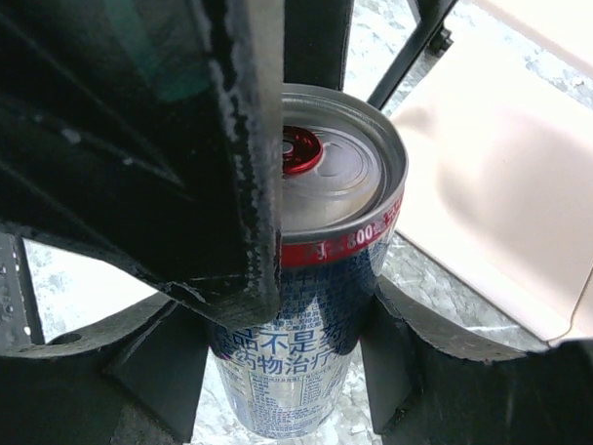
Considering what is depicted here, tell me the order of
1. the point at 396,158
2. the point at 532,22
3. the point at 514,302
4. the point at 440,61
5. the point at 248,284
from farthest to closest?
the point at 440,61, the point at 514,302, the point at 532,22, the point at 396,158, the point at 248,284

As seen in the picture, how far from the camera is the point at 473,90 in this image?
399 millimetres

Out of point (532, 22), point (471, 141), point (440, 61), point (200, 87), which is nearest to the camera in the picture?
point (200, 87)

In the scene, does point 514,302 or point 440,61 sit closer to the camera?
point 514,302

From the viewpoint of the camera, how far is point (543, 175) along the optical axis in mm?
369

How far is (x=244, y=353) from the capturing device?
100mm

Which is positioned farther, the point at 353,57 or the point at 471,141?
the point at 353,57

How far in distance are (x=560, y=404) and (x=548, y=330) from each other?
1.131 ft

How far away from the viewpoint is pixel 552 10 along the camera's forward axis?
153 millimetres

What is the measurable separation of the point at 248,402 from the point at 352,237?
0.273 feet

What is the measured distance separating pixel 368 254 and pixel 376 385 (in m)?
0.046

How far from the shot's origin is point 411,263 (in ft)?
1.130

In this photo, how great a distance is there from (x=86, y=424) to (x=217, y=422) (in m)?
0.246

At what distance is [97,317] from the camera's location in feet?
0.977

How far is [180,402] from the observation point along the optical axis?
0.339 ft

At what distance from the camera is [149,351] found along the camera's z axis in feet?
0.272

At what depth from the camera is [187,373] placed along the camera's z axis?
0.110m

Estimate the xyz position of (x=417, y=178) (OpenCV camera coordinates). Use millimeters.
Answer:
(111, -41, 350)

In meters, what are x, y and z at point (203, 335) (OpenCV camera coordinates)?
(-0.030, 0.037, 0.124)

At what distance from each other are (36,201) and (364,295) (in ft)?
0.237

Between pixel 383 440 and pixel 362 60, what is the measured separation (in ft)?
1.359

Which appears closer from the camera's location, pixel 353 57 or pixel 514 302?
pixel 514 302

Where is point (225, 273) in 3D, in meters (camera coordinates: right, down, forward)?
(-0.011, 0.008, 0.059)
